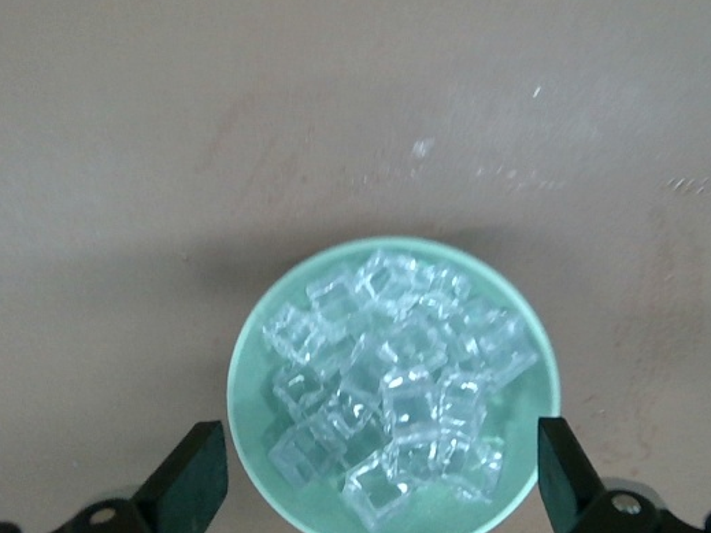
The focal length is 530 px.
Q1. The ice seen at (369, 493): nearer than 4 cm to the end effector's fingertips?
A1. No

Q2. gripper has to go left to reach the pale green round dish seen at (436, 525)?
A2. No

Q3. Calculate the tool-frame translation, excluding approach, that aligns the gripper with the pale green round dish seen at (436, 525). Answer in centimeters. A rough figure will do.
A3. right by 2, down by 7

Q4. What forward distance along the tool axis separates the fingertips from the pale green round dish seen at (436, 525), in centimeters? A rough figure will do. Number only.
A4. 5

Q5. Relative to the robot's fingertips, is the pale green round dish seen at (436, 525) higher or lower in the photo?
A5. Lower

